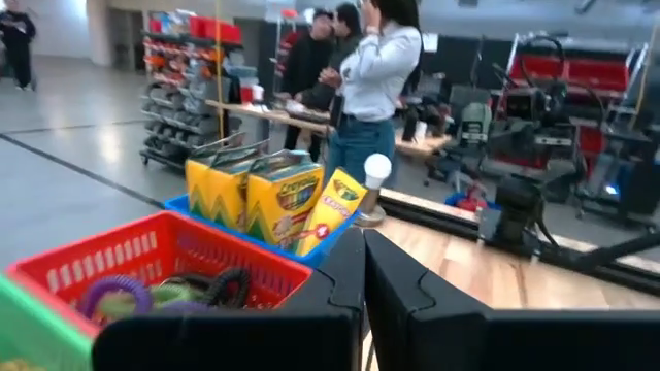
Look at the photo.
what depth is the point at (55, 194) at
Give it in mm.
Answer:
2521
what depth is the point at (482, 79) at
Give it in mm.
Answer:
4390
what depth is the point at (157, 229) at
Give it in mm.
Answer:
277
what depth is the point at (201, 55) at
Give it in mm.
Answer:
2766
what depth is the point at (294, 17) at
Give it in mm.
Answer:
4503
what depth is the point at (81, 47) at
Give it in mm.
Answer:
5248
